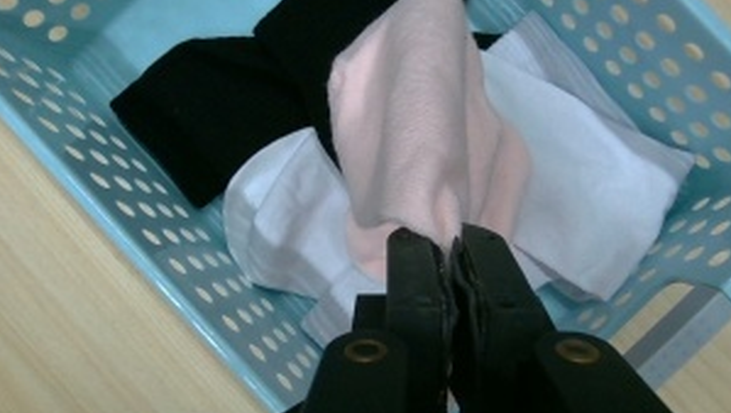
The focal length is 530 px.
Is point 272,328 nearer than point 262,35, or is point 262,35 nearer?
point 272,328

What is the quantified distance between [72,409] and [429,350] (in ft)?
0.885

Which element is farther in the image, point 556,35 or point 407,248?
point 556,35

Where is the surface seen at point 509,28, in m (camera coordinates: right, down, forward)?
(0.073, -0.090, 0.268)

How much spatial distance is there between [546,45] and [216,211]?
0.183 m

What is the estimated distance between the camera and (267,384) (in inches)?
7.39

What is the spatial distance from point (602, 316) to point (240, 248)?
170 mm

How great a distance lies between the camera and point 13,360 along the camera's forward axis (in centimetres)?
28.1

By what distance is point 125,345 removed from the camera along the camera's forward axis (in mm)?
277

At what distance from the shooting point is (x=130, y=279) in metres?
0.279

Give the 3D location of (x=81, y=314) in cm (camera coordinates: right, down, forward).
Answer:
(-14.6, 5.6, 28.0)

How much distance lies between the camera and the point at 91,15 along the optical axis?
0.892ft

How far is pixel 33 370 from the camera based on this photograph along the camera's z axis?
28.0cm

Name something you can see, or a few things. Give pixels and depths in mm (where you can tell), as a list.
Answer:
- white folded cloth [600, 191]: 238 mm
- soft pale pink cloth [407, 125]
- black folded cloth [233, 94]: 270 mm

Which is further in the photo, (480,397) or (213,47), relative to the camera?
(213,47)

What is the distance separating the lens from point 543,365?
66 mm

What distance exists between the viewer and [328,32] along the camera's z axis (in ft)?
0.854

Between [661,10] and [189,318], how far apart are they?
0.207 metres
